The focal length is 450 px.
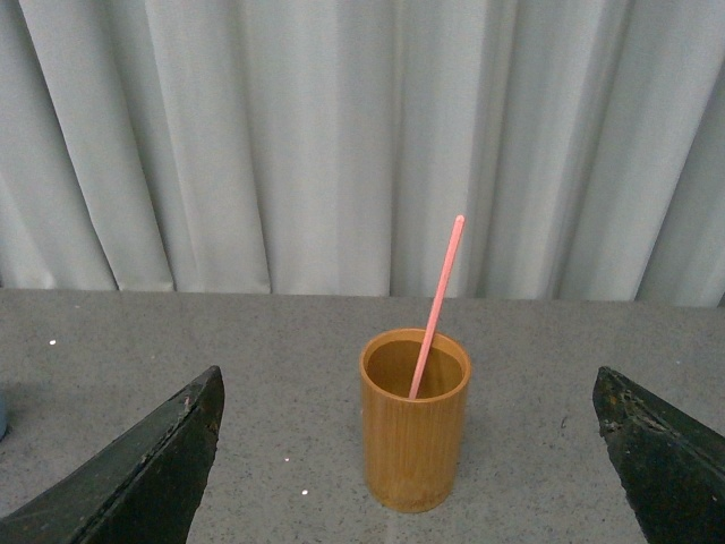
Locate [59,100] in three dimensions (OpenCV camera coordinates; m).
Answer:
(-0.343, -0.200, 0.504)

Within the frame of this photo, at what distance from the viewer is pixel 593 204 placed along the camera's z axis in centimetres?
62.9

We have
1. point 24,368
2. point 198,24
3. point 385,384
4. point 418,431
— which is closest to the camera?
point 418,431

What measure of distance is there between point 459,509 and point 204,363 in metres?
0.321

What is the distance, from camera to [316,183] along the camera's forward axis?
57.7 centimetres

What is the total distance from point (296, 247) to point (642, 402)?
0.575m

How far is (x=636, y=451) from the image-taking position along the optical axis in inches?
3.37

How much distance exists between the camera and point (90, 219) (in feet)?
1.966

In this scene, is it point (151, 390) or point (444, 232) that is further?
point (444, 232)

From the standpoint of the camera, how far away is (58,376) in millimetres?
507

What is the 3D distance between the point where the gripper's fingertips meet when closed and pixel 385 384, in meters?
0.287

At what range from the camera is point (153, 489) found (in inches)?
2.85

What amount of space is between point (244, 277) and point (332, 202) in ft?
0.561

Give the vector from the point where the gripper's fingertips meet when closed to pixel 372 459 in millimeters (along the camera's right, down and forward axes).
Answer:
(-1, 123, 259)

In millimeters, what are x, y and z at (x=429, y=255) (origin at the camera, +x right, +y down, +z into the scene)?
(95, -31, 647)

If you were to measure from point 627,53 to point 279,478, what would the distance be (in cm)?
60.3

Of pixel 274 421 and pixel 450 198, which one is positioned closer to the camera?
pixel 274 421

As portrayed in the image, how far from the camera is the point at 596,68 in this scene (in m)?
0.502

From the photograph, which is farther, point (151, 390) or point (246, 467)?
point (151, 390)

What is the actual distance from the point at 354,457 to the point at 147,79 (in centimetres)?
48.4

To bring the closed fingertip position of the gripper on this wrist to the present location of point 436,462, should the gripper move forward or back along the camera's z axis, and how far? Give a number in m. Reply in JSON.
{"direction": "forward", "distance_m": 0.243}

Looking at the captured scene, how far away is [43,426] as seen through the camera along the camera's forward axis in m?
0.447

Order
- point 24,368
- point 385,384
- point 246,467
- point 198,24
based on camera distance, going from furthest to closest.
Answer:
point 24,368 → point 198,24 → point 246,467 → point 385,384

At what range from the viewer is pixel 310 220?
0.609 m

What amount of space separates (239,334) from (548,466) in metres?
0.376

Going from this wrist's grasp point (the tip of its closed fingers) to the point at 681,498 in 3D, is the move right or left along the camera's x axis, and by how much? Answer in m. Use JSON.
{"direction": "right", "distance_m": 0.046}

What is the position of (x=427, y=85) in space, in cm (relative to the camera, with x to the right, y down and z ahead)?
(7.6, -22.8, 53.5)
